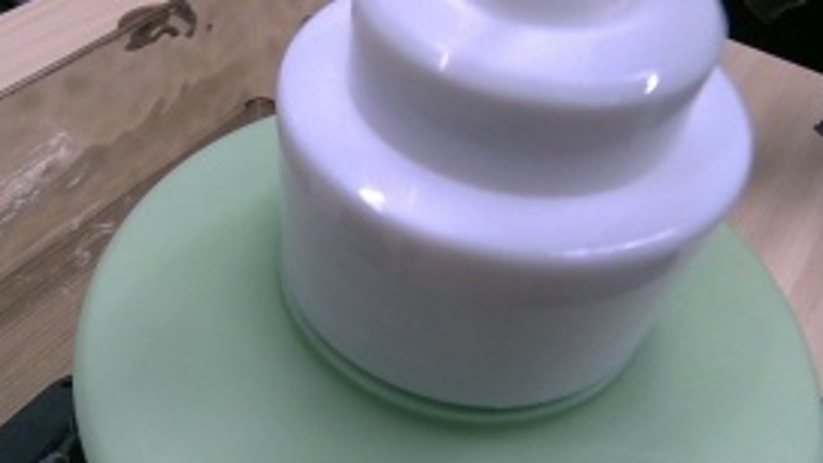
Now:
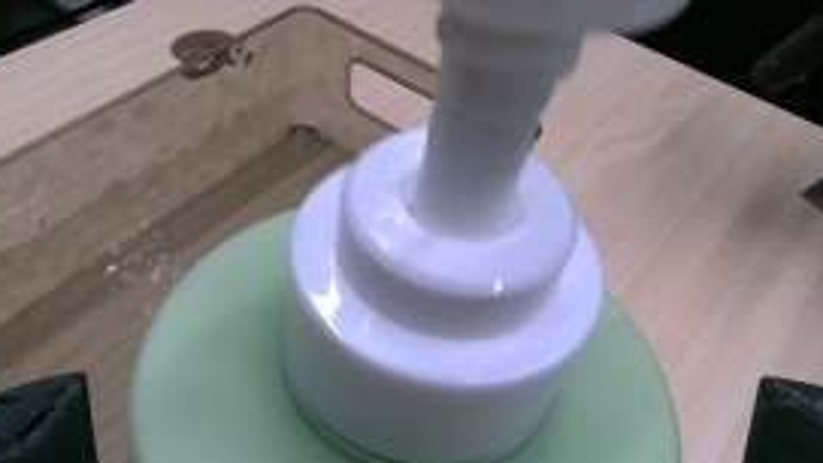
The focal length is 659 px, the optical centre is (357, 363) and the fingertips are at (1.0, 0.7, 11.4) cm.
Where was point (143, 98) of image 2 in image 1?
[74, 69]
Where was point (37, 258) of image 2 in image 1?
out of view
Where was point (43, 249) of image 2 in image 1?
out of view
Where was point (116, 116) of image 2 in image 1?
[44, 89]
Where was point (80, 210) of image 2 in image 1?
[13, 198]
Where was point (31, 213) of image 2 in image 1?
out of view
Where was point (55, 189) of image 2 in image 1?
out of view
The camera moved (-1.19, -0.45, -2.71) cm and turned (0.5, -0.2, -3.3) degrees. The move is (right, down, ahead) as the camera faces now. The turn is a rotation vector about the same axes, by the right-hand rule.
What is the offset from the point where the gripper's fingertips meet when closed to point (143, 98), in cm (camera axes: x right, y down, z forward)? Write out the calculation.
Match in image 1: (74, 69)
Lens distortion: small
With the camera's turn undone = (74, 69) rotated by (-0.5, 0.2, 3.3) degrees = (95, 61)
Disparity in x = 95 - 143 = -48 px
Pixels from centre = 95 - 357 = -262 px
Depth = (focal length * move right - pixels from centre * move ahead) / disparity = (659 * (-1.19) - (-262) * (-2.71)) / (-48) = (-784.21 - 710.02) / (-48) = -1494.23 / (-48) = 31.1 cm
Right of the camera = (x - centre x) * depth / focal length = (143 - 357) * 31.1 / 659 = -10.1 cm
Down from the camera = (y - centre y) * depth / focal length = (98 - 363) * 31.1 / 659 = -12.5 cm
Offset = (right, down, depth) - fingertips = (-10.1, -12.5, 31.1) - (1.0, 0.7, 11.4) = (-11.1, -13.2, 19.7) cm
Between the fingers? no
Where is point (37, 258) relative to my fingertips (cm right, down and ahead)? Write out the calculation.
Match in image 1: out of view, so can't triangulate
Depth ~ 30.9 cm
Right of the camera = (x - centre x) * depth / focal length = (37 - 357) * 30.9 / 659 = -15.0 cm
Down from the camera = (y - centre y) * depth / focal length = (258 - 363) * 30.9 / 659 = -4.9 cm
Offset = (right, down, depth) - fingertips = (-15.0, -4.9, 30.9) - (1.0, 0.7, 11.4) = (-16.0, -5.6, 19.5) cm
Between the fingers? no
